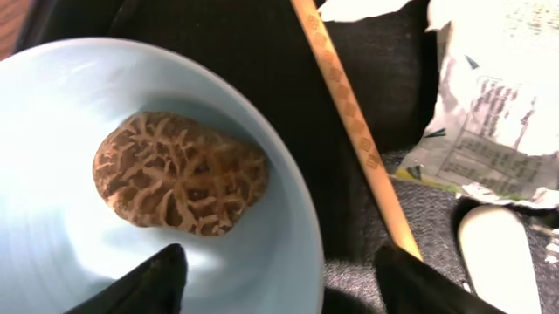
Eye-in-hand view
Needed: the hand-frame displacement taking the fingertips to the bowl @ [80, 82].
=> 63 millimeters left, 54 millimeters up, 19 millimeters forward.
